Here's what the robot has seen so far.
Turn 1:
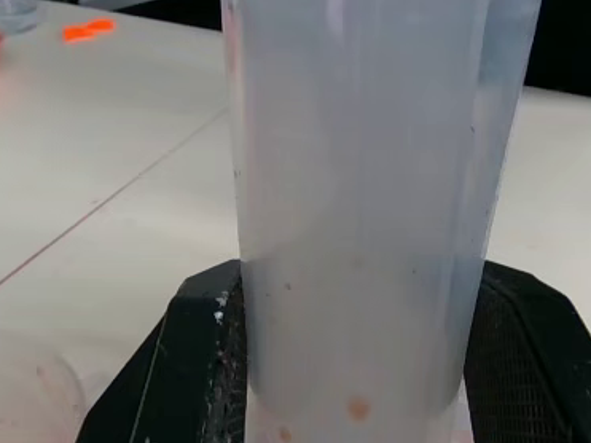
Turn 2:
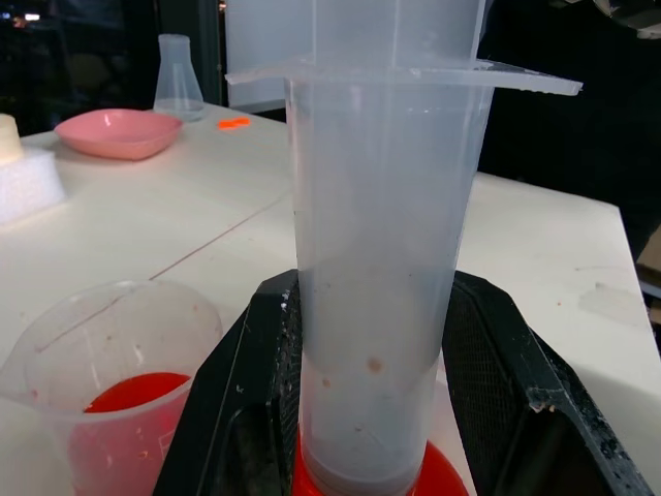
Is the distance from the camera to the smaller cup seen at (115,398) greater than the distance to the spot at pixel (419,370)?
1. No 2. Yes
2. Yes
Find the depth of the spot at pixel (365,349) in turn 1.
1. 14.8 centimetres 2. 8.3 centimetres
2. 8.3 centimetres
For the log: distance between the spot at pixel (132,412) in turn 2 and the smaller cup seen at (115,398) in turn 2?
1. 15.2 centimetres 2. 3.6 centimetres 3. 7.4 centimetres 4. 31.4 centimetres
3. 7.4 centimetres
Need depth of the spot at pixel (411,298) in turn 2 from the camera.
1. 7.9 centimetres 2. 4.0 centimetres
1. 7.9 centimetres
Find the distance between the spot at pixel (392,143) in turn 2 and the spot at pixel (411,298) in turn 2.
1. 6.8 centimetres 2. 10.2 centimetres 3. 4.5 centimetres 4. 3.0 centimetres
4. 3.0 centimetres
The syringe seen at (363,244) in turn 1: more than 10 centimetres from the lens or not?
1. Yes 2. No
2. No
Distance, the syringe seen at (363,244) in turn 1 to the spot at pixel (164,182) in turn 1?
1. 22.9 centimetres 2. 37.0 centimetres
2. 37.0 centimetres
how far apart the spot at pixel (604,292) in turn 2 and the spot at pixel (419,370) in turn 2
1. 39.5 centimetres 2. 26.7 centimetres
1. 39.5 centimetres
